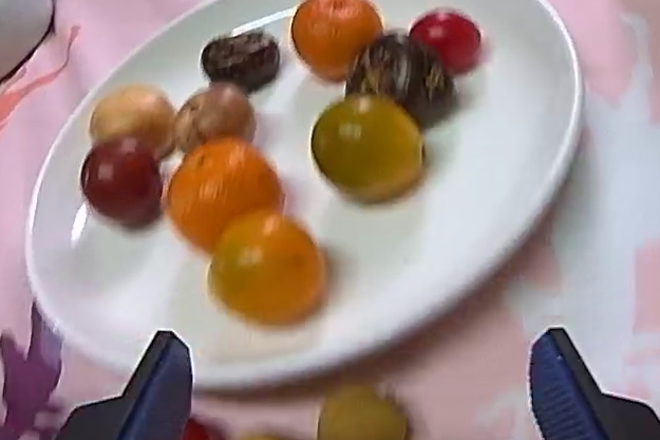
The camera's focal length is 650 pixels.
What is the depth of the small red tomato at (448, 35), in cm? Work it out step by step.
Physical size ≈ 3.1 cm
Edge pixels: (426, 15), (477, 61)
Size in pixels = √((477 - 426)² + (61 - 15)²) = 69 px
Depth = focal length · physical size / size in pixels = 650 · 3.1 / 69 = 29.2 cm
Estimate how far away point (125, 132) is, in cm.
30.2
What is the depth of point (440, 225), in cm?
24.2
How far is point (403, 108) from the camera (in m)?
0.263
